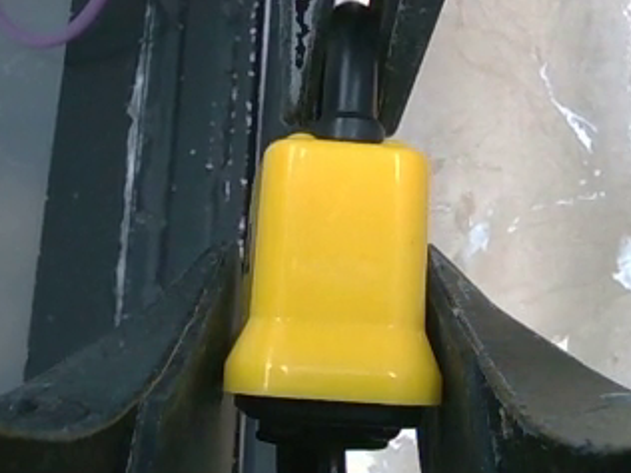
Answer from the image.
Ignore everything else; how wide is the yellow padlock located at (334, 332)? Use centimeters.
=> 2.3 cm
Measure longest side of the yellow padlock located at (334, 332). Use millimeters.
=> 34 mm
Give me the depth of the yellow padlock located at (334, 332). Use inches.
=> 3.9 in
